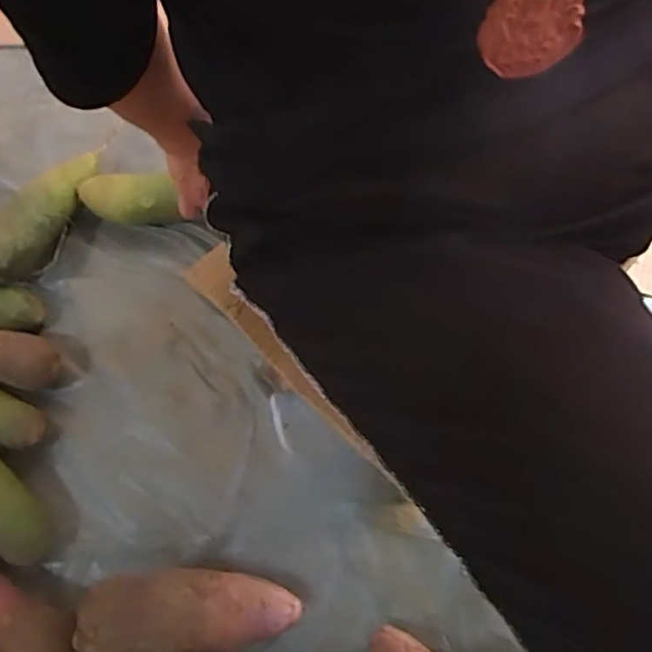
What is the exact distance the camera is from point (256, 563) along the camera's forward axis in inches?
21.92

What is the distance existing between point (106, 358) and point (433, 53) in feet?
1.729

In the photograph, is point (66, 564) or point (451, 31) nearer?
point (451, 31)

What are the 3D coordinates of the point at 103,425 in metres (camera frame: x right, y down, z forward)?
(-0.226, 0.099, 0.620)

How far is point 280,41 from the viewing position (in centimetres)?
24.5

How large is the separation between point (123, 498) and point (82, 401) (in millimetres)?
112

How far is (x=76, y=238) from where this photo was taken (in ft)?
2.320

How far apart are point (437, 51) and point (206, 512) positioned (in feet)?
1.562

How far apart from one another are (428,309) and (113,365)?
0.459 m

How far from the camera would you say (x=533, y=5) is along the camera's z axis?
19.5cm

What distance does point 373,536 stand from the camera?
0.562 m

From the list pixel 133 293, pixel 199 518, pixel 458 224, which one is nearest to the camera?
pixel 458 224

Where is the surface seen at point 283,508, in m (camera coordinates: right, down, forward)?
(-0.040, 0.168, 0.575)

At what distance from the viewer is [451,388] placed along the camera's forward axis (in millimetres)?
273

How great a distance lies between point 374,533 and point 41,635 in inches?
11.15

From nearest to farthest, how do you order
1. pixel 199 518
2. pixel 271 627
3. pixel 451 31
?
pixel 451 31 → pixel 271 627 → pixel 199 518

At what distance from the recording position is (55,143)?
0.754 metres

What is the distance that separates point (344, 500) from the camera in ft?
1.881

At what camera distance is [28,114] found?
2.543 feet

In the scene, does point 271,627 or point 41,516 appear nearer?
point 271,627

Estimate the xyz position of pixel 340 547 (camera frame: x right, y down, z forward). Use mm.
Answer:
(13, 198, 561)

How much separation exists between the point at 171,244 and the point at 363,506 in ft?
1.191

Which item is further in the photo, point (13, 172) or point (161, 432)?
point (13, 172)
